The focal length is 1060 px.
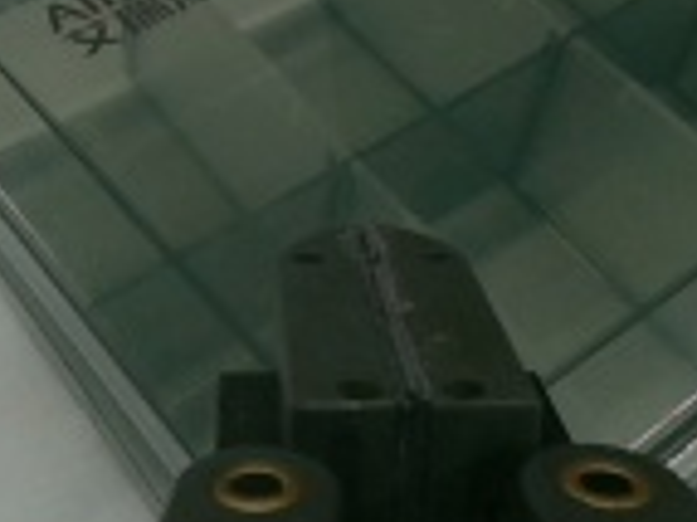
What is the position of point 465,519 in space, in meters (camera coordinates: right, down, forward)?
(0.008, 0.017, 0.072)

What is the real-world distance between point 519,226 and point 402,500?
14.0 cm

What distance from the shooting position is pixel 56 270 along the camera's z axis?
0.149 meters

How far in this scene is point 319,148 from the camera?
0.165 m

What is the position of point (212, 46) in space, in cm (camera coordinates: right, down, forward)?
(-2.3, -3.6, 17.6)

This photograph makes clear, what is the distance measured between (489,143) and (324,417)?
135 millimetres

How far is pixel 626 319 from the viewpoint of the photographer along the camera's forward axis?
0.198m

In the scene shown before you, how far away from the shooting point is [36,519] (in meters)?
0.167

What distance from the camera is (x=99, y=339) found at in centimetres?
13.5

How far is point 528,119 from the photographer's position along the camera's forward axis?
0.196m

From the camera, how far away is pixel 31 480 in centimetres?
17.1

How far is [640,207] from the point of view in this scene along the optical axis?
187mm

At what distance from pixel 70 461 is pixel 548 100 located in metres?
0.104

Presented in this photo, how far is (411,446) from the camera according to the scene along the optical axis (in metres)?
0.072

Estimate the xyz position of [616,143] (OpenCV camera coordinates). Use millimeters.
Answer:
(45, -20, 184)
